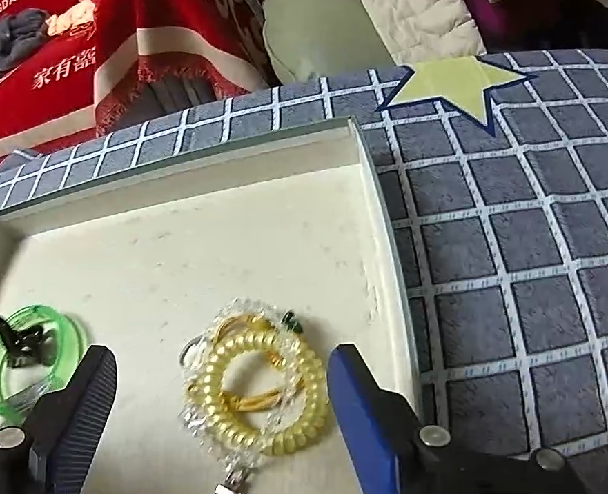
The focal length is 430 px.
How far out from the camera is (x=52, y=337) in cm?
21.7

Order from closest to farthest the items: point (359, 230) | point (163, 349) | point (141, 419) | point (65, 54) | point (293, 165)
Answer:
point (141, 419)
point (163, 349)
point (359, 230)
point (293, 165)
point (65, 54)

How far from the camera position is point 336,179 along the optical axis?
25.2cm

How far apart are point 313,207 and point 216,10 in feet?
2.109

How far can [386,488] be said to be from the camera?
72 millimetres

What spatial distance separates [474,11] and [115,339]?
1.646 feet

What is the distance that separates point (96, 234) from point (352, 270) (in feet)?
0.585

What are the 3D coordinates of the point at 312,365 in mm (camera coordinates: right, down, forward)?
(4, 48, 171)

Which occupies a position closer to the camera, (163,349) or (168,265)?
(163,349)

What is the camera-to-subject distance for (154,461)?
0.167 meters

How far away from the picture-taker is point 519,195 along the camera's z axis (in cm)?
21.7

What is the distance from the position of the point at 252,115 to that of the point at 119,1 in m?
0.587

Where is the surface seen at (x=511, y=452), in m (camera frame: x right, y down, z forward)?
(0.088, 0.080, 0.143)

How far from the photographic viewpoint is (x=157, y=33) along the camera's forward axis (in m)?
0.695

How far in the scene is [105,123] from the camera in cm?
78.8

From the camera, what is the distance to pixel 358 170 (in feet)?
0.828

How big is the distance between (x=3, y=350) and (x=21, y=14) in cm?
135.2

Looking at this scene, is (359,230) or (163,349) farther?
(359,230)

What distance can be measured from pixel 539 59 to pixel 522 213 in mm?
171

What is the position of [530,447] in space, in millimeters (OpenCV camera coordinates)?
(97, 79, 142)

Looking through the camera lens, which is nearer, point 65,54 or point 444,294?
point 444,294

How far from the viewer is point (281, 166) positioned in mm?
255

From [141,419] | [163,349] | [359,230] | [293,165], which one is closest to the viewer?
[141,419]
